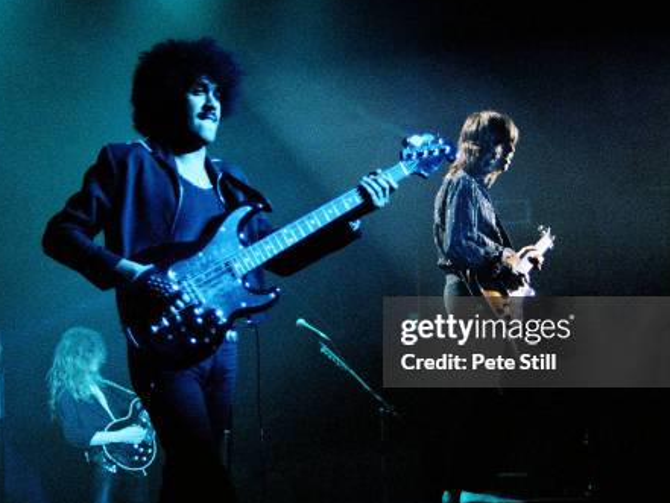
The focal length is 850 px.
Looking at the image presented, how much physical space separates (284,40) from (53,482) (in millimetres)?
3857

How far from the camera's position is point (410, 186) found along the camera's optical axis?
282 inches

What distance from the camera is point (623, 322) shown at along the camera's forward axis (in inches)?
258

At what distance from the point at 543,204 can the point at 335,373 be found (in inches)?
86.2

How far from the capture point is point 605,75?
22.9 ft

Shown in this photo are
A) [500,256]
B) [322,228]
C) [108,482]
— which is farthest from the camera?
[108,482]

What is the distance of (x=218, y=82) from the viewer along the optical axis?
3.70 meters

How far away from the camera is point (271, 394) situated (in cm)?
708

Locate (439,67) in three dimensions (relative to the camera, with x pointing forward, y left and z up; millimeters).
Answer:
(7079, -868, 1526)

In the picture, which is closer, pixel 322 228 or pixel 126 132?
pixel 322 228

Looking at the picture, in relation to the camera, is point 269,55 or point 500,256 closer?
point 500,256

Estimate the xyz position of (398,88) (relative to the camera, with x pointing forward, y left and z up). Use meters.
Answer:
(7.02, -0.53, 1.34)

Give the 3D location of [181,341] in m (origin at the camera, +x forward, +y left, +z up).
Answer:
(2.89, 0.52, -0.31)

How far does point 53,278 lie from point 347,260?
2.45 meters

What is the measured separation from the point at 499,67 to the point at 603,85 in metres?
0.85

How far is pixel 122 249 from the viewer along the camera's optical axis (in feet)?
10.0

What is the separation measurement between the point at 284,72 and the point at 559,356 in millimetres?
3028

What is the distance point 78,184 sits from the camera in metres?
6.88

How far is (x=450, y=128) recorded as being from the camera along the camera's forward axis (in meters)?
7.00

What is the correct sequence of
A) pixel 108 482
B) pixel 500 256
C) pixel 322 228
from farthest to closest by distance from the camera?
pixel 108 482
pixel 500 256
pixel 322 228

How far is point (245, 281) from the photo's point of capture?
10.3 ft

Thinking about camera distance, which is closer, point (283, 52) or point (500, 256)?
point (500, 256)

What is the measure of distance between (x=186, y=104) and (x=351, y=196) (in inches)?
30.9
